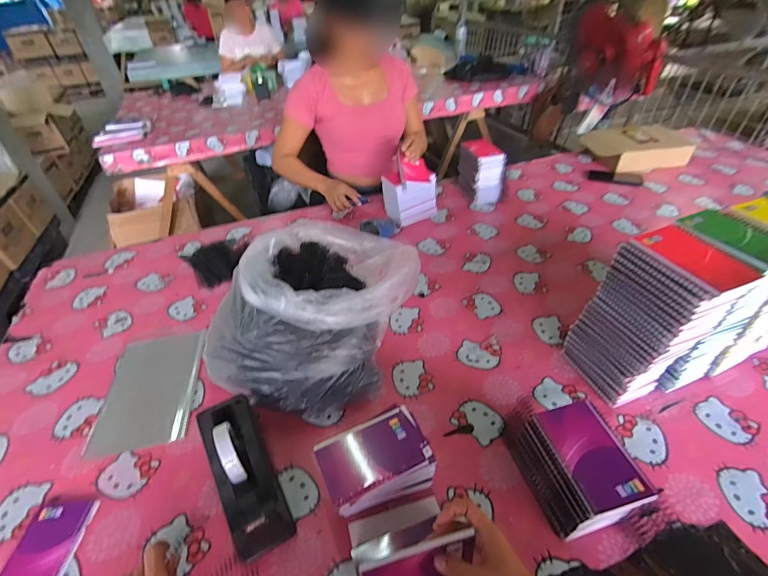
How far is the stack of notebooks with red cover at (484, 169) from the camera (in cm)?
118.1
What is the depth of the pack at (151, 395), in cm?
71.8
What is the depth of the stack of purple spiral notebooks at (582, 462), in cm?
52.4
